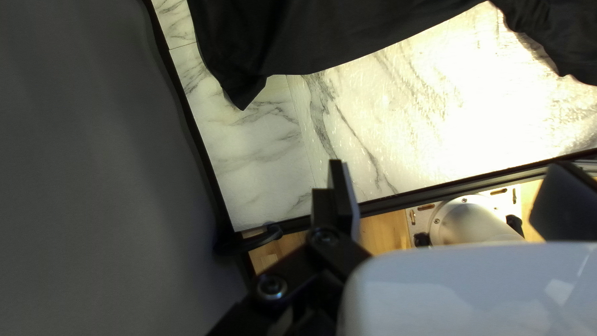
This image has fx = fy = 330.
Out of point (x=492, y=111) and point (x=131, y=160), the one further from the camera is point (x=492, y=111).
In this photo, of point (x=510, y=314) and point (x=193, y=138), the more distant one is point (x=193, y=138).
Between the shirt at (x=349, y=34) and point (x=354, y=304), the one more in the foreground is point (x=354, y=304).
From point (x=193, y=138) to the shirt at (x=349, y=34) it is 28 centimetres.
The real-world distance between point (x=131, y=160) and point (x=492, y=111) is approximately 51 centimetres.
